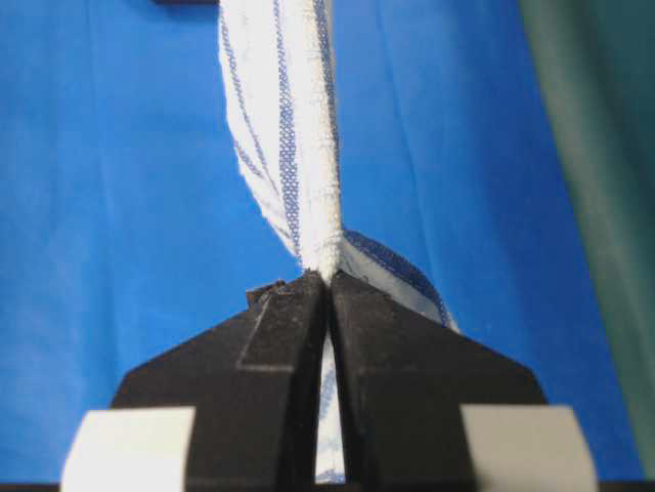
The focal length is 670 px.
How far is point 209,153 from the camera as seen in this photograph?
45.6 cm

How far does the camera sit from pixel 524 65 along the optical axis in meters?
0.535

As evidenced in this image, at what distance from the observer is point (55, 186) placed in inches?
17.30

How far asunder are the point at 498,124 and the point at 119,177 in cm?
28.7

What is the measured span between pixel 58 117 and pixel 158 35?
0.092 metres

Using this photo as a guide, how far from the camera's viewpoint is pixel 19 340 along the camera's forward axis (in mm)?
411

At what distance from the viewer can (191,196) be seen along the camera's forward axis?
44.6 centimetres

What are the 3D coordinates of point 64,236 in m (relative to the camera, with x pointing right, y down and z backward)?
(-0.167, -0.013, -0.431)

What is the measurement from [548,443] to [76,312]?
0.383 metres

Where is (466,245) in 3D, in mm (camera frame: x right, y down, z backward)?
(103, -8, -480)

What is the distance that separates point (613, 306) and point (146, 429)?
1.324 feet

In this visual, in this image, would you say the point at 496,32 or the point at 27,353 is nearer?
the point at 27,353

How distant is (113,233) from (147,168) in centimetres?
5.0

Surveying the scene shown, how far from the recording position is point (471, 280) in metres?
0.470

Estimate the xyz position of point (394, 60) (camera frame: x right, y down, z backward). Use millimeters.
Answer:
(55, -152, -518)

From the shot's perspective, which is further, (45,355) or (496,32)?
(496,32)

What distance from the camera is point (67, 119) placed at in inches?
17.80

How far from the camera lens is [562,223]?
1.632 feet

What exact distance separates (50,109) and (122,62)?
0.195 feet

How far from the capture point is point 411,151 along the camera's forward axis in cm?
49.9
